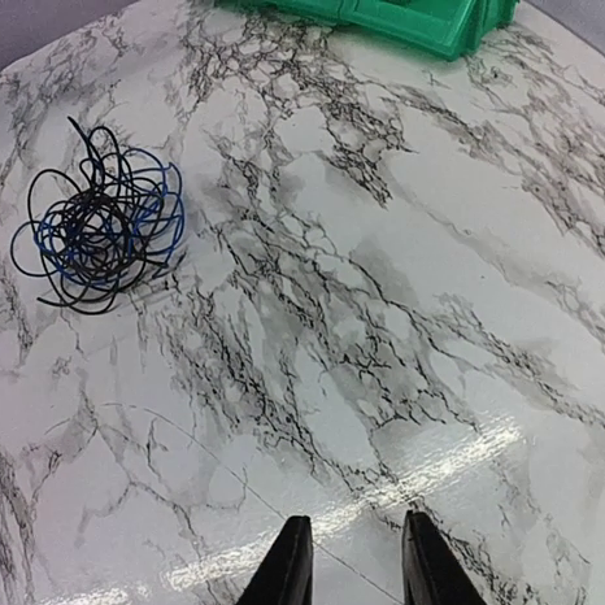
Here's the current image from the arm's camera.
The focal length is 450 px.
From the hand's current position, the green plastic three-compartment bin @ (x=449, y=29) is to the right.
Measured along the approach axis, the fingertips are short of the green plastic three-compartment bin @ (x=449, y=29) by 0.329 m.
